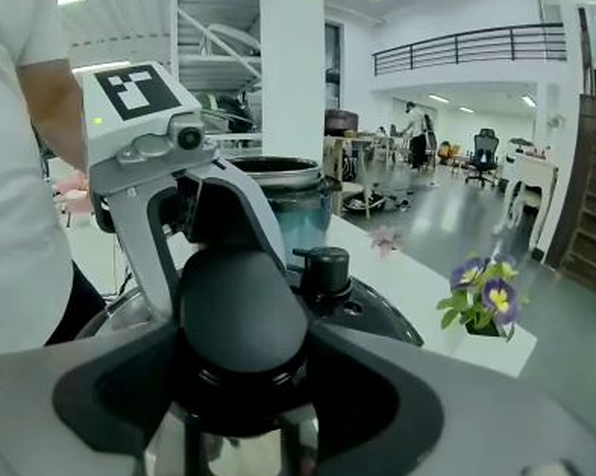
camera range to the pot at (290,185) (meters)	0.308
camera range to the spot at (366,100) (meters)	6.712
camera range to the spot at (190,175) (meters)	0.158
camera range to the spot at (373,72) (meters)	6.447
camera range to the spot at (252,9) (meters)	1.043
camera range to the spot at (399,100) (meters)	6.950
